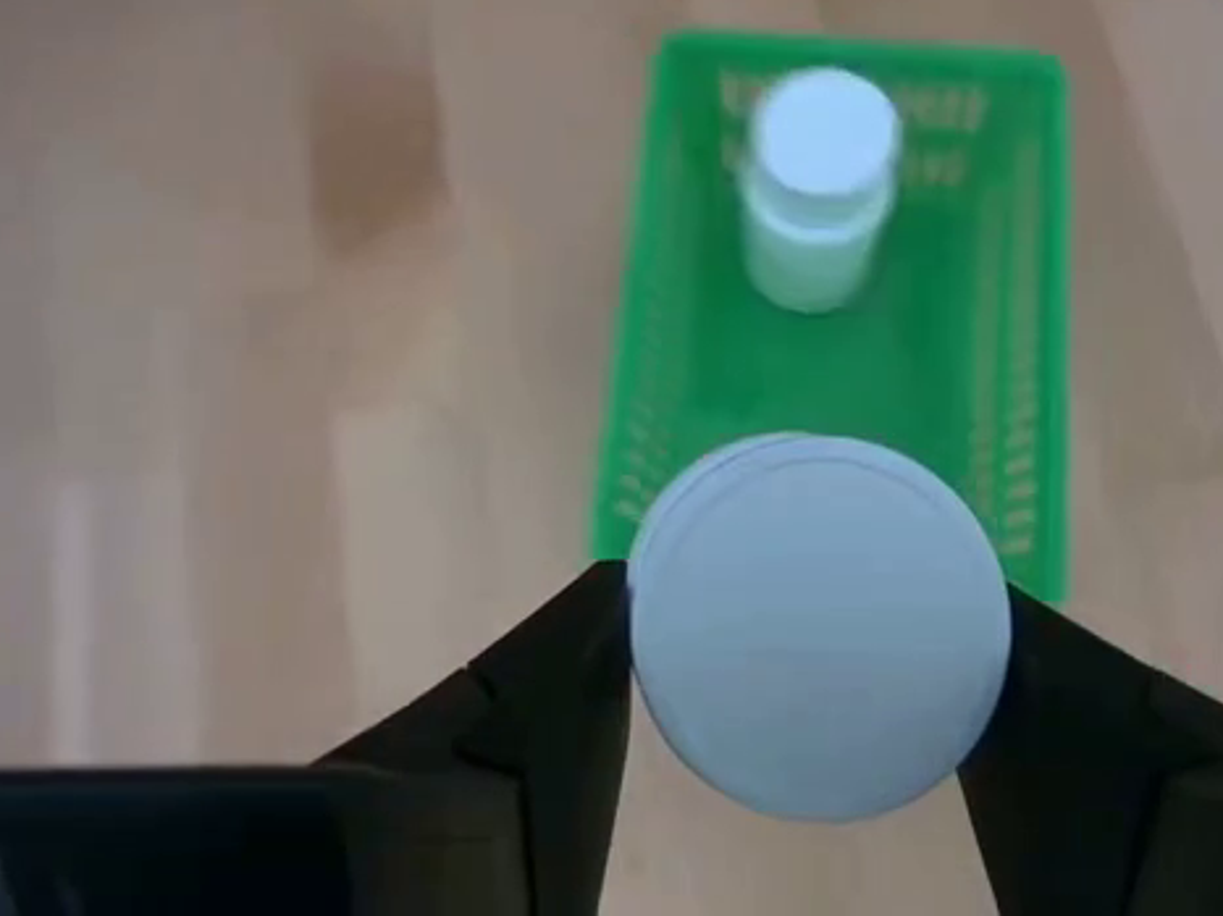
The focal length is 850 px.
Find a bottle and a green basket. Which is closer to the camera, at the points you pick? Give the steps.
Bottle: pixel (817, 177), depth ≈ 20.2 cm
Green basket: pixel (922, 374), depth ≈ 26.7 cm
Comparison: 20.2 < 26.7
Closer to the camera: bottle
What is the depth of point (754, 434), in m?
0.264
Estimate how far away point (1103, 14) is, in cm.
29.4
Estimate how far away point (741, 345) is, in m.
0.272
